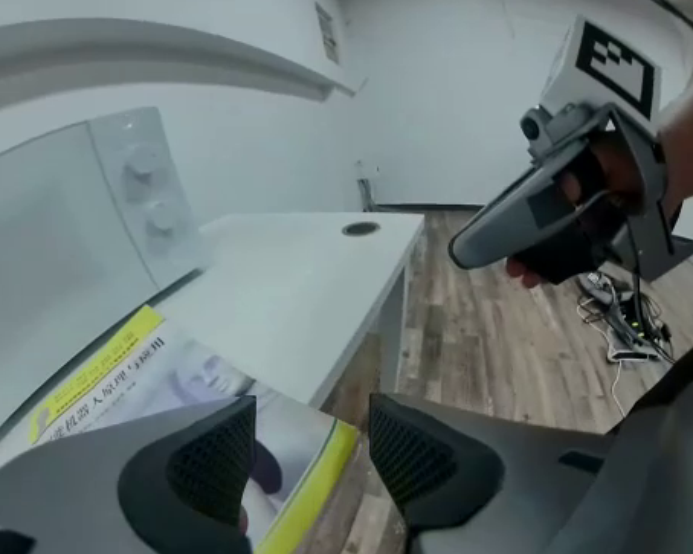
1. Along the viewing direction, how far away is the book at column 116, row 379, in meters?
0.131
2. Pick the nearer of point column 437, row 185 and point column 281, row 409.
point column 281, row 409
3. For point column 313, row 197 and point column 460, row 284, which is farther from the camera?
point column 313, row 197
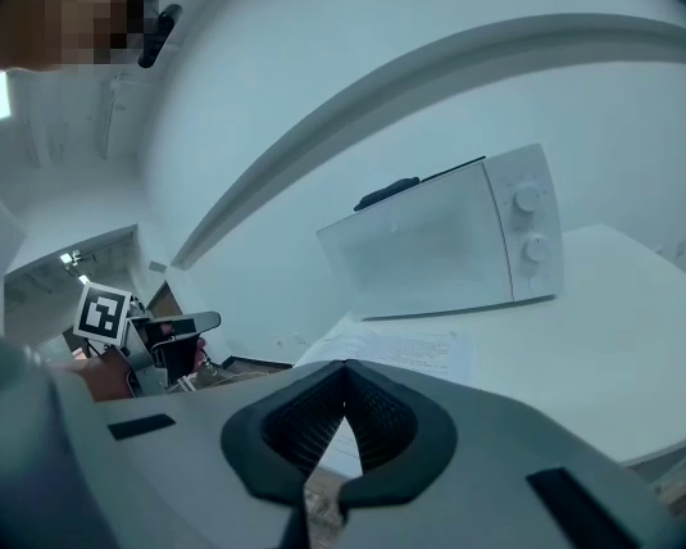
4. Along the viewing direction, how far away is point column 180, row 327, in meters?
0.206
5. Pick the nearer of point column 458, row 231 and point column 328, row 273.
point column 458, row 231
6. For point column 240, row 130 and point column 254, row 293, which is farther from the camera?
point column 254, row 293
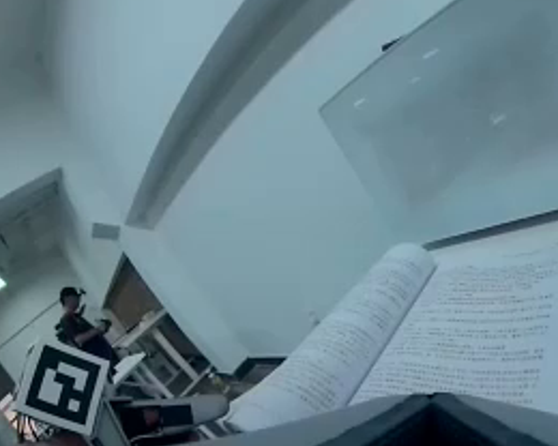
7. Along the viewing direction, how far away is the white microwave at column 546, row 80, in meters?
0.202
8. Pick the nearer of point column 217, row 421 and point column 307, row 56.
point column 217, row 421
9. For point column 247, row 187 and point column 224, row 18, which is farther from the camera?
point column 247, row 187
